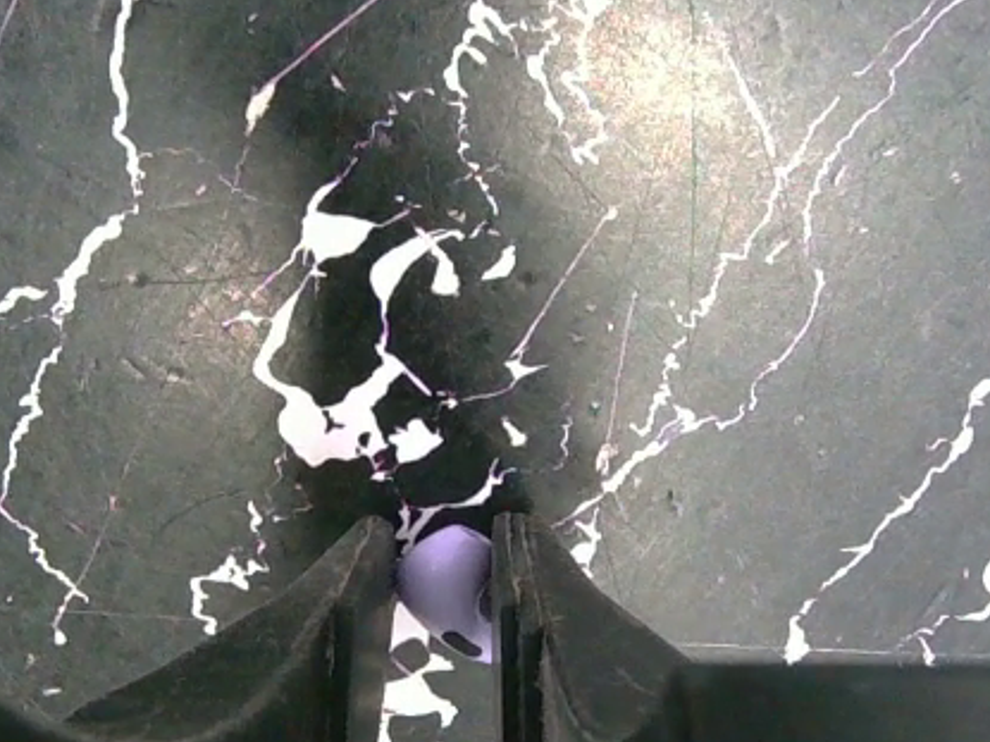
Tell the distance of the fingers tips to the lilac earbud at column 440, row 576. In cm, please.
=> That's about 0.7cm.
